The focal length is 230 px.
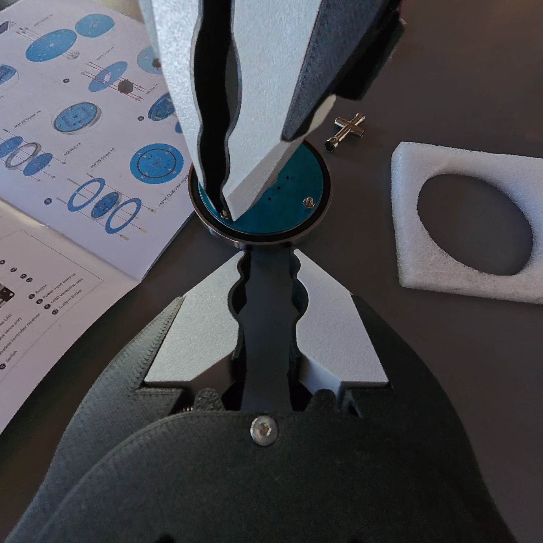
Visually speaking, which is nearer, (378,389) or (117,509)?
(117,509)

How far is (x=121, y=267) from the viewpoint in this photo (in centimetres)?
15.0

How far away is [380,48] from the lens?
0.069 m

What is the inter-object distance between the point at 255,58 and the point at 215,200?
0.069 meters

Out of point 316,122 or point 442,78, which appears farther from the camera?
point 442,78

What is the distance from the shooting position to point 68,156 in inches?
6.82

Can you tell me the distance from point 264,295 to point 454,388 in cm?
12.8

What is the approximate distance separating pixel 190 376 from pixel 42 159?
8.49 inches

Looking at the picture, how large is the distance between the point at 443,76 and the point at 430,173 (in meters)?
0.135

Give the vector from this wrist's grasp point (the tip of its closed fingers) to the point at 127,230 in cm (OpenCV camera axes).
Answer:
(-9.9, -1.4, 0.5)

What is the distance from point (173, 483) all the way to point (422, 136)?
0.268 meters

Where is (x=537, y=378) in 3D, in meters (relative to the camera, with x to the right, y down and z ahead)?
(0.165, 0.066, 0.141)

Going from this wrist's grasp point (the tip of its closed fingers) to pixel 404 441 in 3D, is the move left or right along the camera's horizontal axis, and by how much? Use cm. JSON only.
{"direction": "right", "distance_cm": 3.1}

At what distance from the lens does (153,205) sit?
0.165 m

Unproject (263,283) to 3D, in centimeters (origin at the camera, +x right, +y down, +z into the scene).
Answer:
(-0.5, 0.8, 15.3)

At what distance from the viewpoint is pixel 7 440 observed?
0.391 feet

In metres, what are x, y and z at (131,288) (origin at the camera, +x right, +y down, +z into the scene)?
(-0.089, 0.011, 0.145)

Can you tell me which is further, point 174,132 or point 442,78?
point 442,78

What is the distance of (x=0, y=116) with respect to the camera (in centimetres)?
18.1

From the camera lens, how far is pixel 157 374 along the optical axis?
0.065 metres

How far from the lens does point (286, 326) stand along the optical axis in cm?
14.4

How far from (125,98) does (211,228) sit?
0.536ft

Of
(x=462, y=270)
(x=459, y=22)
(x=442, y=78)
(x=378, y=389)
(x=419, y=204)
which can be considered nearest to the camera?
(x=378, y=389)

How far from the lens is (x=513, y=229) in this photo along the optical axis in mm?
175

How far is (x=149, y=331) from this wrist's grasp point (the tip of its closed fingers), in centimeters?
9.2

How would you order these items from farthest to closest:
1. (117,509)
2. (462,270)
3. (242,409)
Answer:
1. (462,270)
2. (242,409)
3. (117,509)

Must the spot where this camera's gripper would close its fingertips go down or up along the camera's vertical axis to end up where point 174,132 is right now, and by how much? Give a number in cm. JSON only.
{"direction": "up", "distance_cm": 10.0}
